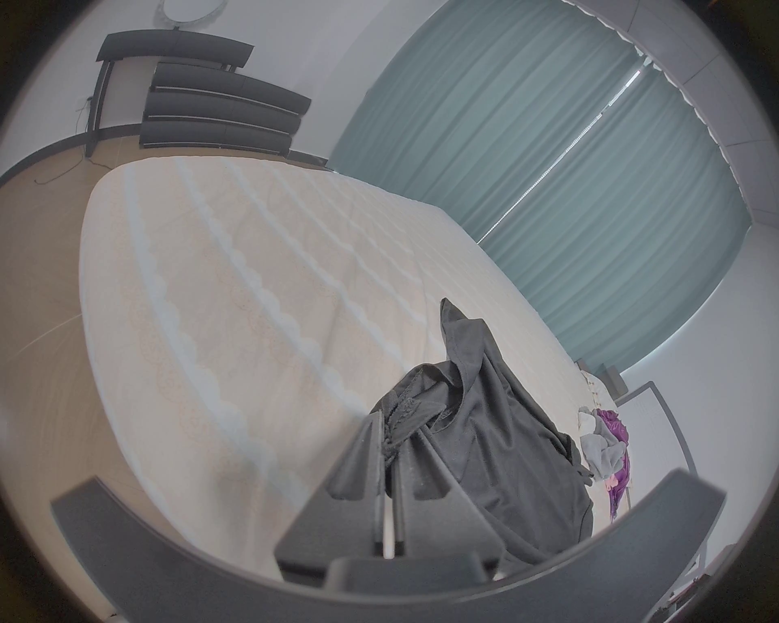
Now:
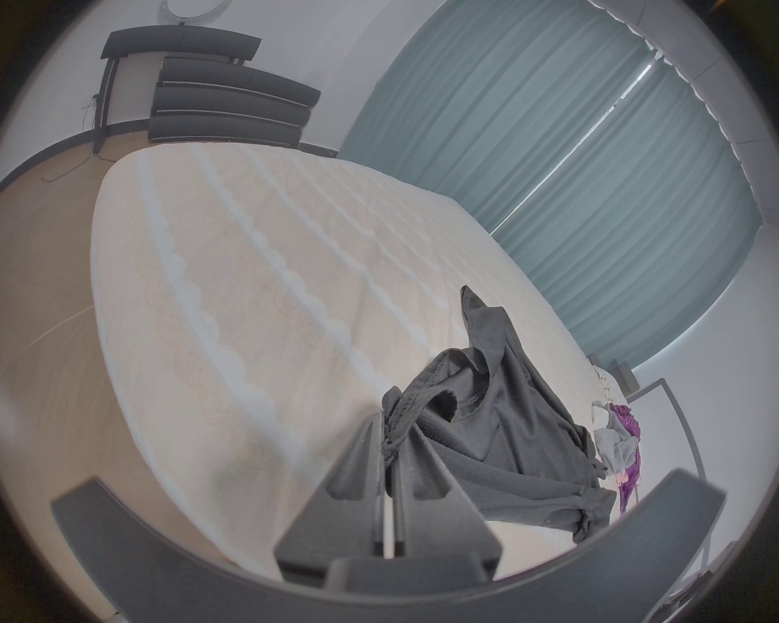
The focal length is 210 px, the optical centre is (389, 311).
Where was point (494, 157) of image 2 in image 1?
[482, 166]
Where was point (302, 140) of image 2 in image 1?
[292, 148]
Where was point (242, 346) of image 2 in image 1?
[217, 365]
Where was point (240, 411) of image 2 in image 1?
[216, 427]
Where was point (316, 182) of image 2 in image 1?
[298, 196]
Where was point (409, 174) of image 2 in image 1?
[397, 182]
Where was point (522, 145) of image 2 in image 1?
[509, 153]
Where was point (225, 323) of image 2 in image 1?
[202, 343]
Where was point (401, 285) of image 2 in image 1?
[377, 301]
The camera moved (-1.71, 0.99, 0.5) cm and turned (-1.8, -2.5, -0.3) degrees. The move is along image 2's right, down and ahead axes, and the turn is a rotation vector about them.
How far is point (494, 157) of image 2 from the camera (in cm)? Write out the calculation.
In image 1: (482, 166)
Lens distortion: too large to triangulate
Depth ≈ 116.8 cm
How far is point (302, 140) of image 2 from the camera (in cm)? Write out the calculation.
In image 1: (292, 148)
Lens distortion: too large to triangulate
Depth ≈ 145.1 cm
